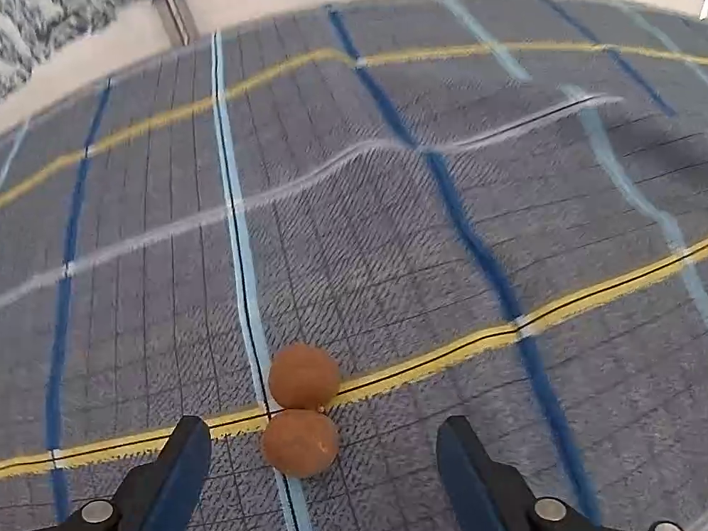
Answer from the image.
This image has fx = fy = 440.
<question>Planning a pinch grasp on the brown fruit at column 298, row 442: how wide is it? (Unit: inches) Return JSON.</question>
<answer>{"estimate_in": 1.0}</answer>
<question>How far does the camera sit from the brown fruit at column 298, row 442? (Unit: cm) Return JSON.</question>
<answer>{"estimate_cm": 13.6}</answer>
